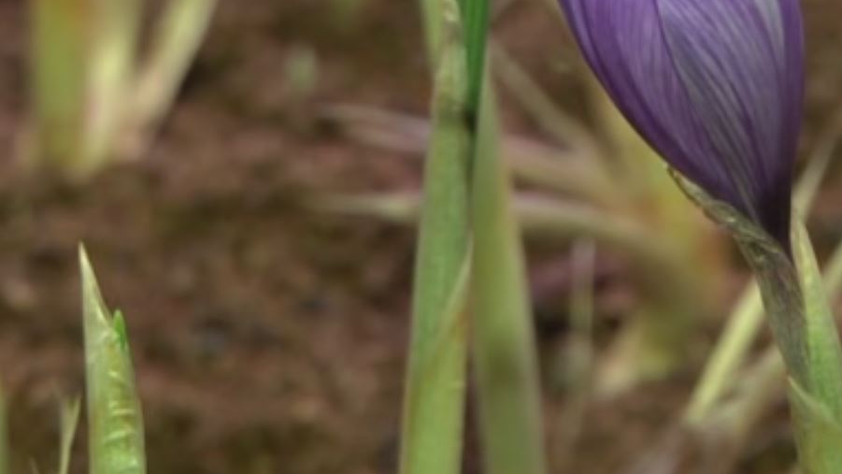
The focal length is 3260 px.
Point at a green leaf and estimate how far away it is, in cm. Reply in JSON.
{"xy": [749, 307], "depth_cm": 41.0}
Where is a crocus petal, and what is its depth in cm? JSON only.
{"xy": [729, 13], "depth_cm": 27.3}
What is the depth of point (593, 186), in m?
0.449
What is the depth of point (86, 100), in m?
0.491
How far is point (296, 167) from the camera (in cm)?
50.0
